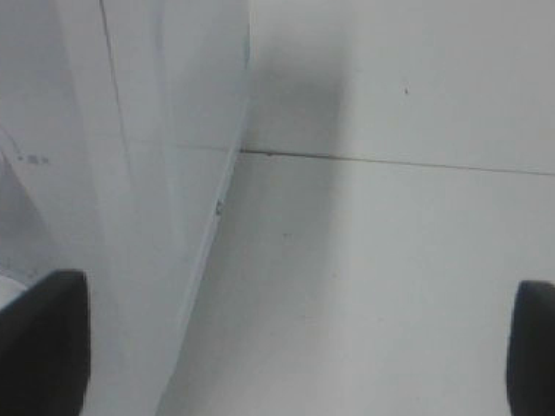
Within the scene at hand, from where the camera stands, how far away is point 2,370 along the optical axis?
8.5 cm

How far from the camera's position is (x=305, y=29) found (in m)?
0.67

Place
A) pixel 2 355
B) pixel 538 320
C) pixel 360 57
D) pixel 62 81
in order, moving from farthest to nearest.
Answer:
pixel 360 57 > pixel 62 81 > pixel 538 320 > pixel 2 355

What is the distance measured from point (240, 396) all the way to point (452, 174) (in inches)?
9.06

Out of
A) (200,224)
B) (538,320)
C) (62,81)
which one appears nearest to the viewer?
(538,320)

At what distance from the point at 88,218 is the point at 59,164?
0.02 meters

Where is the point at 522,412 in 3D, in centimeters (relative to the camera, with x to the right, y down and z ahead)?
(3.9, 3.3, 12.0)

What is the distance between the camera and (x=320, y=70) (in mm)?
619

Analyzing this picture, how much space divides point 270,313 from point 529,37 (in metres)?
0.40

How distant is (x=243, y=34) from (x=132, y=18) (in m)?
0.24

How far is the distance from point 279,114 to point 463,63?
18.1 cm

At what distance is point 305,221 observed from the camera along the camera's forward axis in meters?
0.48

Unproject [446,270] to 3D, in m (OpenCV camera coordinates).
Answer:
(0.104, 0.038, 0.451)

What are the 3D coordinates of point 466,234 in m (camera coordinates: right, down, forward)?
(0.123, 0.017, 0.475)

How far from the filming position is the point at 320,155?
534mm

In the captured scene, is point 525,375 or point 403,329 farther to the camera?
point 403,329

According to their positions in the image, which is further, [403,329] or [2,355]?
[403,329]

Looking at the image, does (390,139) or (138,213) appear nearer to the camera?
(138,213)

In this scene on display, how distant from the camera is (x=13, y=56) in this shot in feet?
0.70

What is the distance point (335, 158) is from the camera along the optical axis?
53.3 centimetres

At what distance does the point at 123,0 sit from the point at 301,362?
22.5 cm

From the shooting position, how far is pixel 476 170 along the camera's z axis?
524 millimetres

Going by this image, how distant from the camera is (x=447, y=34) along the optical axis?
669mm
